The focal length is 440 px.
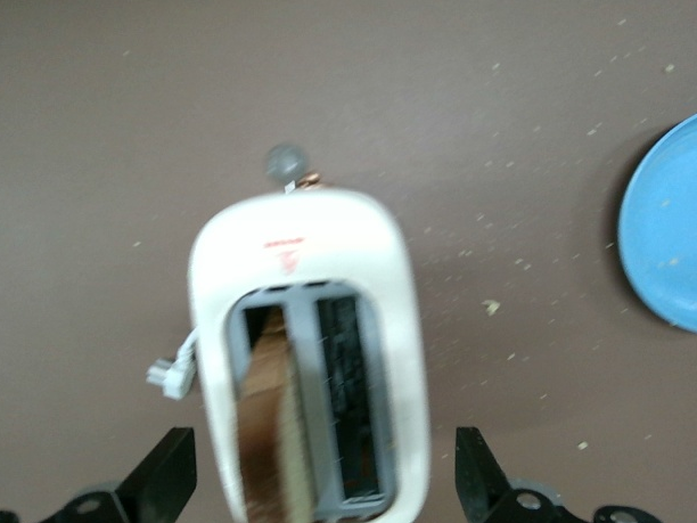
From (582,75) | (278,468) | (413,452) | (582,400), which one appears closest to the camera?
(278,468)

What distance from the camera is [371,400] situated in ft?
0.828

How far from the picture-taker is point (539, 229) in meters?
0.394

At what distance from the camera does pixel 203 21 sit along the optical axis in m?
0.380

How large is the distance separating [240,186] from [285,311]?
181 millimetres

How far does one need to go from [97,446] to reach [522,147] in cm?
49.0

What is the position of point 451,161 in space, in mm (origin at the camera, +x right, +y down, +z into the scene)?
(91, -88, 389)

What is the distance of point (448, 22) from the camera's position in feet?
1.232

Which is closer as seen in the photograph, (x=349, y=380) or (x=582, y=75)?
(x=349, y=380)

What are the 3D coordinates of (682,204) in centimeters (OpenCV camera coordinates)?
(29.4, -5.0, 38.2)

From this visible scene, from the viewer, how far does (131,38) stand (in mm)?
383

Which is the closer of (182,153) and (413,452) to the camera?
(413,452)

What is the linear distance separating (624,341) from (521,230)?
146 millimetres

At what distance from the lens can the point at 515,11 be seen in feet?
1.224

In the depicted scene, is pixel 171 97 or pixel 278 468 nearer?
pixel 278 468

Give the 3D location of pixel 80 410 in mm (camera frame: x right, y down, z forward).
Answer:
(-260, 145, 425)

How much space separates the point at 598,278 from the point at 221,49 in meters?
0.392

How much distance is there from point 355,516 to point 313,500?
2.8 cm

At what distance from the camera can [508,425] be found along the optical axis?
16.46 inches

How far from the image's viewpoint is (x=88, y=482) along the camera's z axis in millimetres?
434

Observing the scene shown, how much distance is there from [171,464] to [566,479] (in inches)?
16.71

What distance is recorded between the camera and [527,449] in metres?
0.420

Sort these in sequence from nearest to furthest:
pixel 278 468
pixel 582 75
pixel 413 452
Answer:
pixel 278 468 → pixel 413 452 → pixel 582 75
